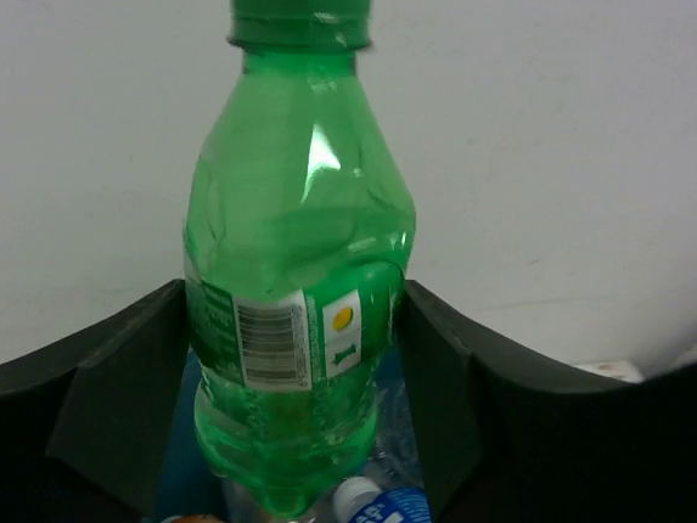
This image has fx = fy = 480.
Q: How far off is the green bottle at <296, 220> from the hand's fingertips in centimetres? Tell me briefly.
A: The separation between the fingertips and the green bottle at <296, 220> measures 4.4 centimetres.
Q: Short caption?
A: Gripper holding a green plastic bottle
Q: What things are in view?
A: Green bottle, dark gripper fingers, clear plastic bottles, white cap, pale wall
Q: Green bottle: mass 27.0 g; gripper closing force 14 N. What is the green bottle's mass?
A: The green bottle's mass is 27.0 g.
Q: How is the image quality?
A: The image is somewhat soft and dim, with the gripper fingers in deep shadow.
